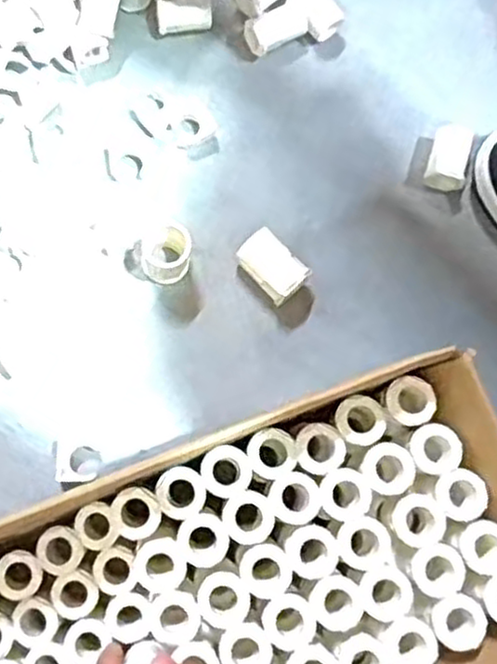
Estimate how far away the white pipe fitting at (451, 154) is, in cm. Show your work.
Opposite edges: (457, 124), (439, 192)
Actual span ≈ 4.7 cm
Apparent span = sqrt((457 - 439)^2 + (192 - 124)^2) = 70 px
Focal length ≈ 730 px
Distance from the camera = focal length * actual span / apparent span = 730 * 4.7 / 70 = 49.0 cm
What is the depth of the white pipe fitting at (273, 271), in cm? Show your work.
Opposite edges: (245, 240), (297, 291)
Actual span ≈ 4.7 cm
Apparent span = sqrt((297 - 245)^2 + (291 - 240)^2) = 73 px
Distance from the camera = focal length * actual span / apparent span = 730 * 4.7 / 73 = 47.0 cm
